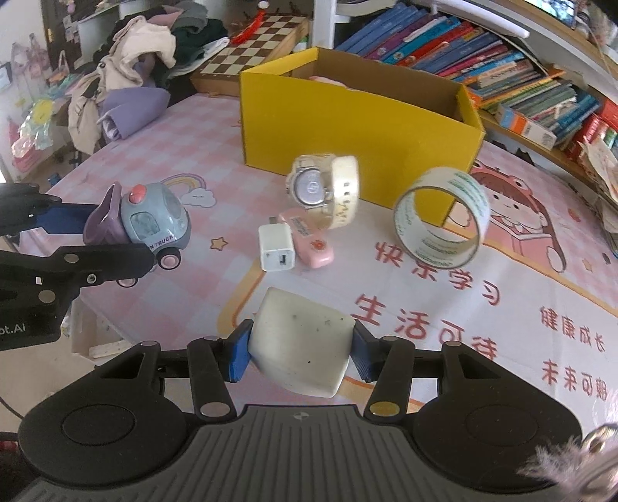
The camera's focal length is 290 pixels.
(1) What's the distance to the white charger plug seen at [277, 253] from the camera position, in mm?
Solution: The distance from the camera to the white charger plug seen at [277, 253] is 221 mm.
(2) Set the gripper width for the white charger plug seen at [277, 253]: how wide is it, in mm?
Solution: The real-world width of the white charger plug seen at [277, 253] is close to 25 mm.
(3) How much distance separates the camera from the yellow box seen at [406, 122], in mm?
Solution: In this image, the depth of the yellow box seen at [406, 122] is roughly 215 mm.
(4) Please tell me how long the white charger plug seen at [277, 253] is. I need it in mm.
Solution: In the real world, the longest dimension of the white charger plug seen at [277, 253] is about 39 mm.
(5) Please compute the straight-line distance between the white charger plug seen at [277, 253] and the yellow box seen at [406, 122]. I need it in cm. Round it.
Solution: Straight-line distance, the white charger plug seen at [277, 253] to the yellow box seen at [406, 122]: 15 cm.
